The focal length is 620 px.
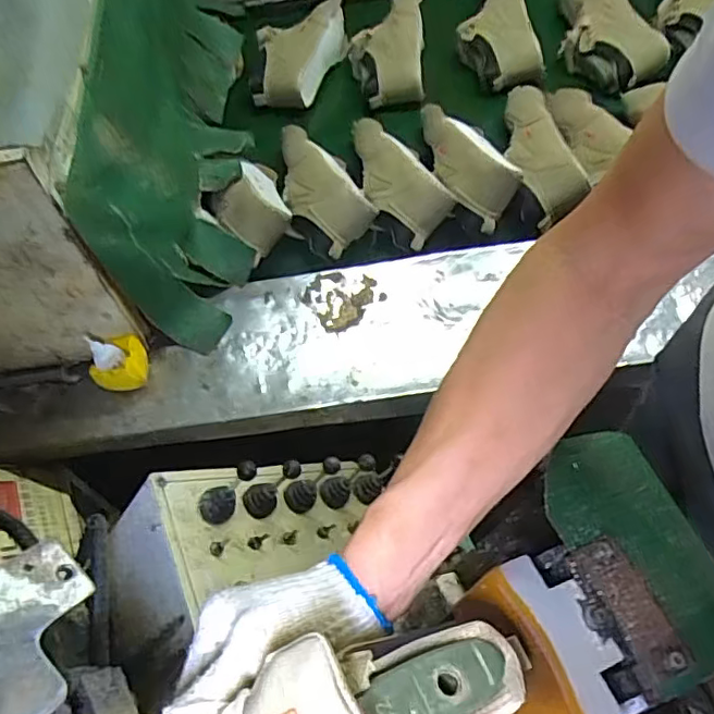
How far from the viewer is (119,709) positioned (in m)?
0.349

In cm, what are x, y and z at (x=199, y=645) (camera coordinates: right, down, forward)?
(-9.3, 17.0, 35.1)

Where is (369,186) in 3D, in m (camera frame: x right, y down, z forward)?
(0.018, -0.273, 1.035)

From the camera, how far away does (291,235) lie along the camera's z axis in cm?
103.4

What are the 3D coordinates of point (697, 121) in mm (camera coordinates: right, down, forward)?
(152, -104, 289)

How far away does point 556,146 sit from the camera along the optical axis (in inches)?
40.21

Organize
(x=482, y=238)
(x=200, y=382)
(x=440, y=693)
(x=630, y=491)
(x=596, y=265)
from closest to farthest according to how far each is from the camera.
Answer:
(x=440, y=693) → (x=596, y=265) → (x=630, y=491) → (x=200, y=382) → (x=482, y=238)

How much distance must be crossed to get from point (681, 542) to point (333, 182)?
0.754 m

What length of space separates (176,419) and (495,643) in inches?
23.29

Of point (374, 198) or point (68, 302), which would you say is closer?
point (68, 302)

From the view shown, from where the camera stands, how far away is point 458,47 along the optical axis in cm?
124.9

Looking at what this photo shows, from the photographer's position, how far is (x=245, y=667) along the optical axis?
317 millimetres

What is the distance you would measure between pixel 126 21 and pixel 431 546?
0.944 m

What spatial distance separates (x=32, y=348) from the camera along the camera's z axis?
2.762ft

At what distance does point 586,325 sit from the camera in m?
0.381

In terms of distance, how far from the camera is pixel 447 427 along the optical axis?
37.9cm

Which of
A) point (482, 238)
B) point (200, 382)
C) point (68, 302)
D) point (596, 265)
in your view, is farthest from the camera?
point (482, 238)

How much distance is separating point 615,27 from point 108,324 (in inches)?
40.93

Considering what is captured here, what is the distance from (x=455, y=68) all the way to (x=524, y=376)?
1.039 m

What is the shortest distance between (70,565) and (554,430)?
1.024ft

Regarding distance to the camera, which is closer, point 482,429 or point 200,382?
point 482,429

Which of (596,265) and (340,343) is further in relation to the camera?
(340,343)

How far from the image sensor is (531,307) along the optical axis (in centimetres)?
38.0
